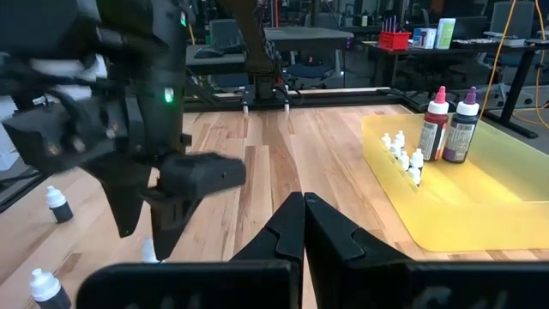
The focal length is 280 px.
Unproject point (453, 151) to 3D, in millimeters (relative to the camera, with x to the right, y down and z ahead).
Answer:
(285, -5, 454)

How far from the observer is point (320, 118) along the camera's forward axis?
65.6cm

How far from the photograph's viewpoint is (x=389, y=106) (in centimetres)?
74.8

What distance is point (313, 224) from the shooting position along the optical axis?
3.26 inches

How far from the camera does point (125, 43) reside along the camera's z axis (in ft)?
0.630

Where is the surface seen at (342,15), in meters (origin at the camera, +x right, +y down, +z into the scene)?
(0.722, -1.542, 3.120)

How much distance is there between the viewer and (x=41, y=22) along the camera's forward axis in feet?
0.498

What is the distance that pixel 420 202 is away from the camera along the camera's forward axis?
290mm

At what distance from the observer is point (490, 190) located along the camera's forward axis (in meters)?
0.386

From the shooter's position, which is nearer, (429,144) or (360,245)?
(360,245)

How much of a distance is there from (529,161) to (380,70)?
7.568 ft

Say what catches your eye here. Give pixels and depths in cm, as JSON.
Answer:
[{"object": "yellow tray", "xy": [480, 218], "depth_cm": 26.9}]

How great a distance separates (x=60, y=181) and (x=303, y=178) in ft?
1.204

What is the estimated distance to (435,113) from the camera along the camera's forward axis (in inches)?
17.10

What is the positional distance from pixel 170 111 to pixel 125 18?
6.8cm

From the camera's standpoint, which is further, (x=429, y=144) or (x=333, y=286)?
(x=429, y=144)

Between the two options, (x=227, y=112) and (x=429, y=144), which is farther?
(x=227, y=112)

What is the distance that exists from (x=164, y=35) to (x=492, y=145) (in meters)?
0.487
